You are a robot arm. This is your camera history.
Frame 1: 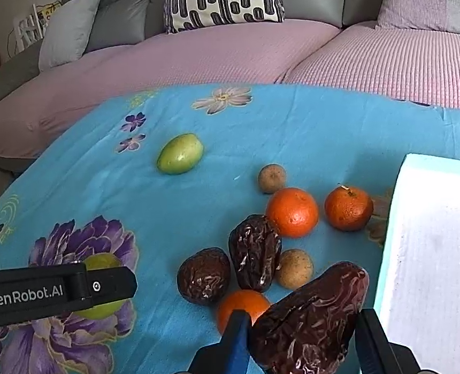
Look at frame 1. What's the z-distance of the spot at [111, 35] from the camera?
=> ~50.7 inches
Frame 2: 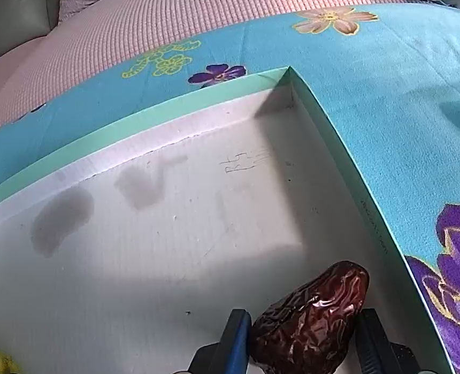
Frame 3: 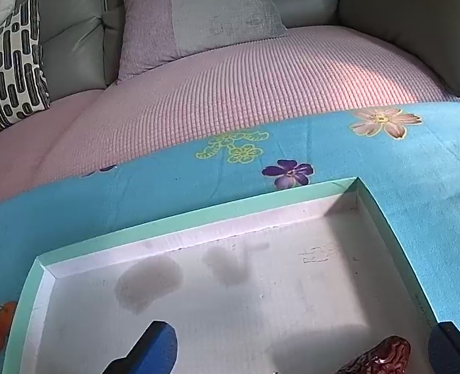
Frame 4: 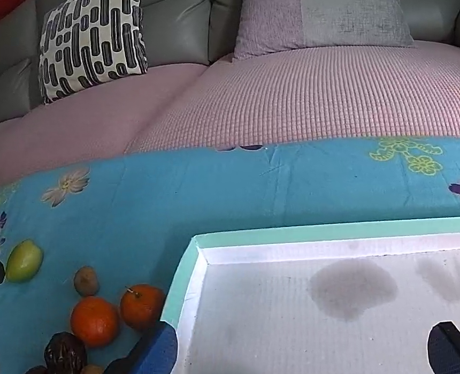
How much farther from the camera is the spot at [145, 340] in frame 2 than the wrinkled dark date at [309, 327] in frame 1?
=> 1.6 inches
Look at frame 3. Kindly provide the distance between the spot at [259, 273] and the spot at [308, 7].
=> ~32.7 inches
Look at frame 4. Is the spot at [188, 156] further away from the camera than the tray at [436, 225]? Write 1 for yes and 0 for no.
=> 1
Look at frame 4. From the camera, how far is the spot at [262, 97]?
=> ~19.7 inches
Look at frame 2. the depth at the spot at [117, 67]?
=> ~13.1 inches
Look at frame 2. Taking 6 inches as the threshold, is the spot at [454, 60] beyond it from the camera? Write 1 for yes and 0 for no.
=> 1
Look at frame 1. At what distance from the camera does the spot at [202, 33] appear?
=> ~33.6 inches
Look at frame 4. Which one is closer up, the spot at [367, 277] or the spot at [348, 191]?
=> the spot at [367, 277]
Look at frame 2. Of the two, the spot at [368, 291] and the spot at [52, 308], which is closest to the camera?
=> the spot at [368, 291]
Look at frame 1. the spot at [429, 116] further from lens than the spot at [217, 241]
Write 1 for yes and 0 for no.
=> 1
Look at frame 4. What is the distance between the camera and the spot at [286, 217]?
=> ~10.9 inches
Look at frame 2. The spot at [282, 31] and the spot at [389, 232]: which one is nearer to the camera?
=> the spot at [389, 232]
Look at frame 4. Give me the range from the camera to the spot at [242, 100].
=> ~20.1 inches
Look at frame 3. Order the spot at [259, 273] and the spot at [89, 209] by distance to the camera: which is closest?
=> the spot at [259, 273]
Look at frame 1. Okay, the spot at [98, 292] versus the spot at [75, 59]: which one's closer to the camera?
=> the spot at [98, 292]
